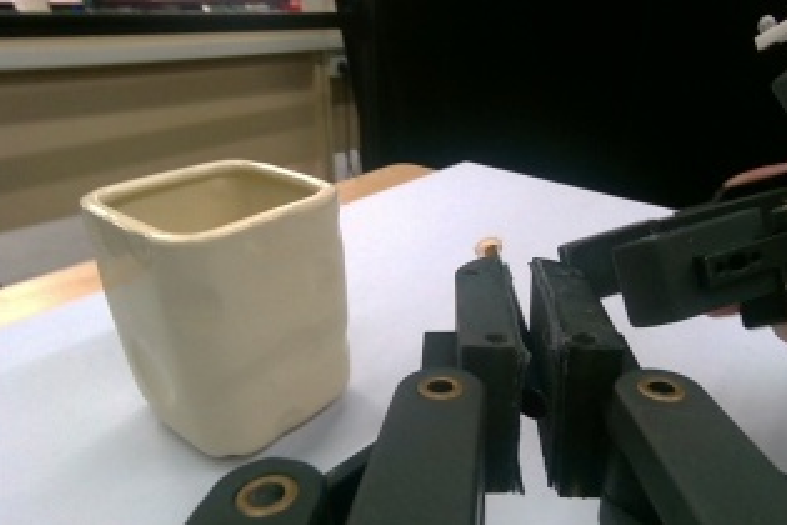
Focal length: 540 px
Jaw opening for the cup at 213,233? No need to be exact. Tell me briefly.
0.10 m or so.
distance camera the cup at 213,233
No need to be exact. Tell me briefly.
0.19 m from the camera.
